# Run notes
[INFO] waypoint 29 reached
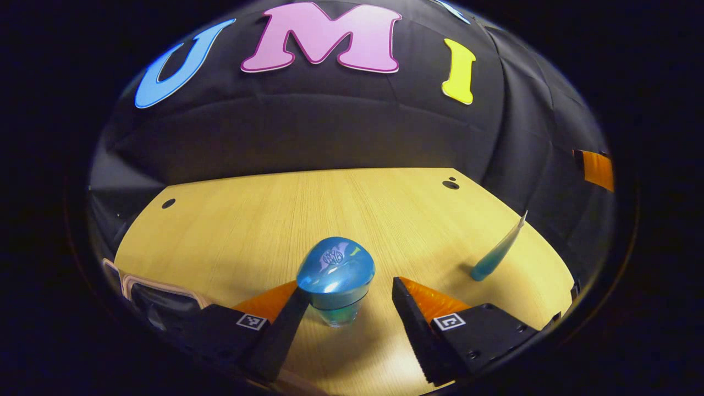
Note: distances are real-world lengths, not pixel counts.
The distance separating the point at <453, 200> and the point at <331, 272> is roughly 41 centimeters.
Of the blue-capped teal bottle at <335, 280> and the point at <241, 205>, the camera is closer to the blue-capped teal bottle at <335, 280>.
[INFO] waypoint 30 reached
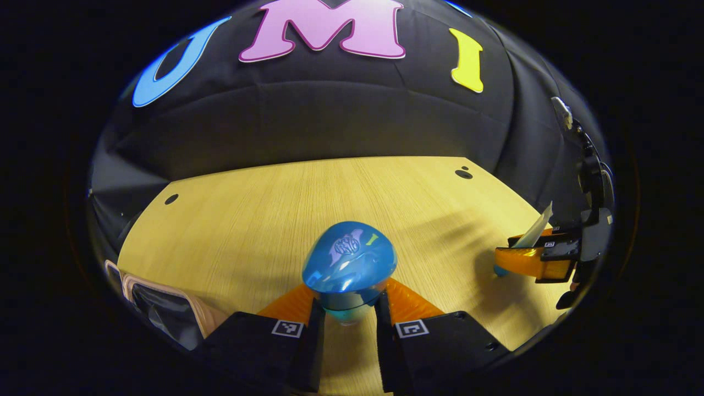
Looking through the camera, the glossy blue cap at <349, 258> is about 8 centimeters away.
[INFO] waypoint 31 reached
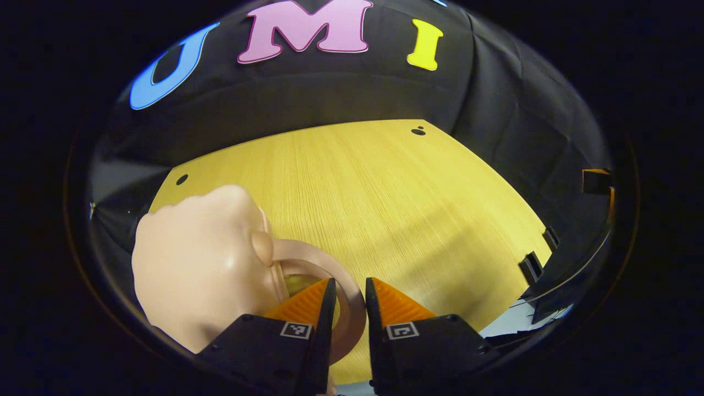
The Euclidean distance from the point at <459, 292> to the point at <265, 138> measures 70 centimeters.
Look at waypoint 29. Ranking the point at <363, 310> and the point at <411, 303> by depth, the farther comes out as the point at <363, 310>.
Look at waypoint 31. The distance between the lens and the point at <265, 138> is 51 centimeters.
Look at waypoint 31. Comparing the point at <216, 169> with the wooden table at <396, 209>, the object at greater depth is the point at <216, 169>.
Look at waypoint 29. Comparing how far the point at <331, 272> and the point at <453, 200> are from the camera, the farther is the point at <453, 200>.
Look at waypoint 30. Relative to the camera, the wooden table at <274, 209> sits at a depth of 29 centimeters.
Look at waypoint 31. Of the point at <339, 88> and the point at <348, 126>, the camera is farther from the point at <348, 126>.
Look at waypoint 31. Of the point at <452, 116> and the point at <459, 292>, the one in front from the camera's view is the point at <459, 292>.
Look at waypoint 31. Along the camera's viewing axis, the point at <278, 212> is 33 centimeters out.
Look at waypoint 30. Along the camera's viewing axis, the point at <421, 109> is 38 centimeters out.
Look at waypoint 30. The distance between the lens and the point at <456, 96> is 36 centimeters.
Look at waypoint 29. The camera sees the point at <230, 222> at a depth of 27 centimeters.
